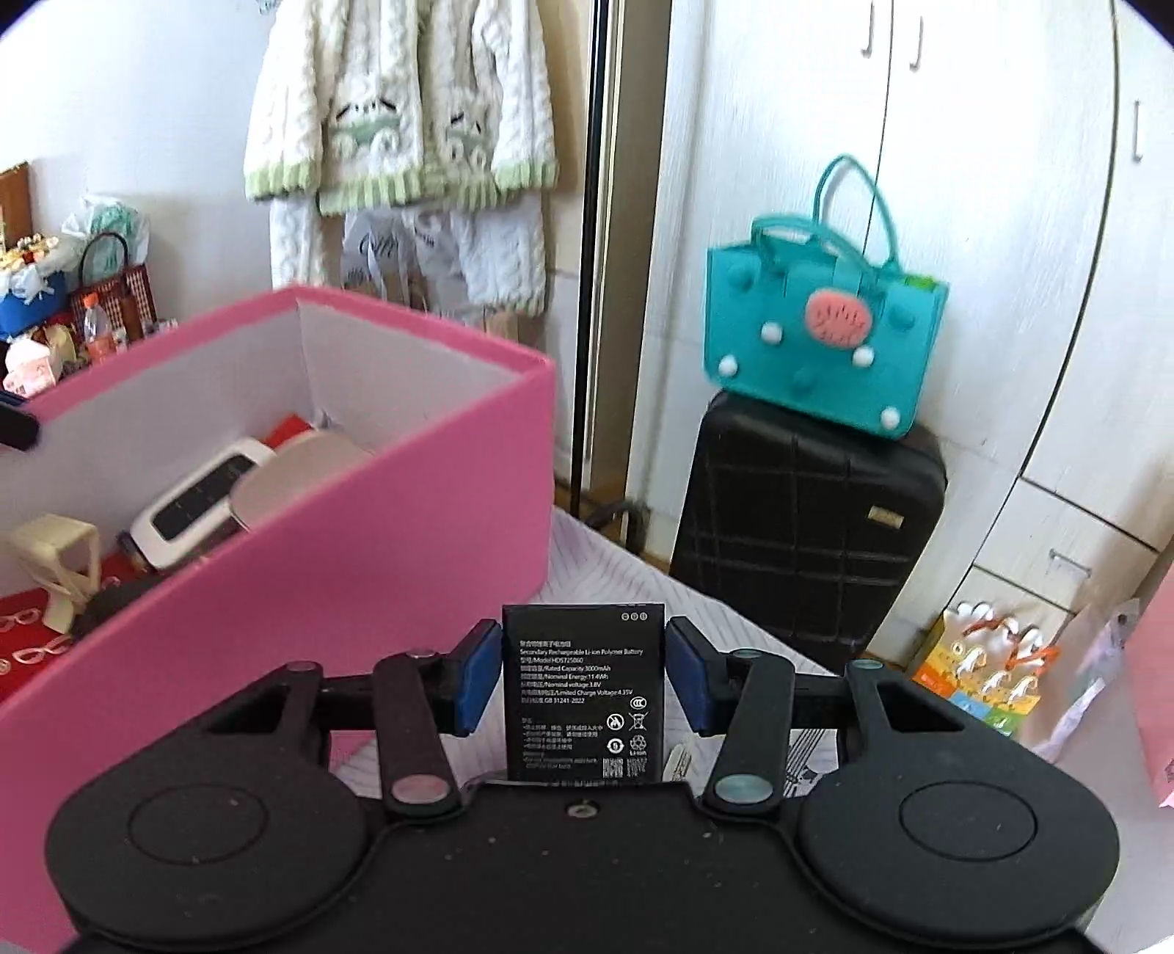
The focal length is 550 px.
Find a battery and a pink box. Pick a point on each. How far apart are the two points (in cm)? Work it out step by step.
Battery: at (585, 671), depth ~ 12.7 cm
Pink box: at (417, 544), depth ~ 16.2 cm
Gap across the image ~ 5.8 cm
Depth gap = 16.2 - 12.7 = 3.5 cm
Distance = sqrt(gap across the image**2 + depth gap**2) = sqrt(5.8**2 + 3.5**2) = 6.8 cm
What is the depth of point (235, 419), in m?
0.277
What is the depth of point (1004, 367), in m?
0.599
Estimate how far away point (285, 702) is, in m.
0.074
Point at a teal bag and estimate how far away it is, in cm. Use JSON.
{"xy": [825, 332], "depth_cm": 56.7}
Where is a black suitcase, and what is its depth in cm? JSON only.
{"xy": [808, 521], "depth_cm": 68.2}
